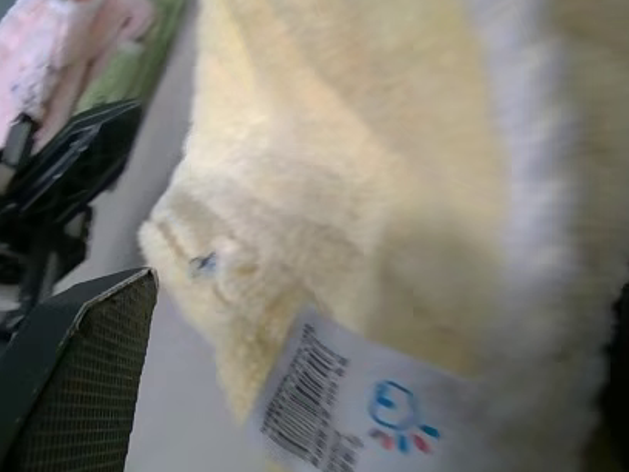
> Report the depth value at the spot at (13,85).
Approximately 45.8 centimetres.
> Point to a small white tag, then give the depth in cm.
(355,421), 8.6 centimetres
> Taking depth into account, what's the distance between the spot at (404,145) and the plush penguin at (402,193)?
Not found.
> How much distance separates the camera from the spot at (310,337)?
Approximately 10.0 centimetres.
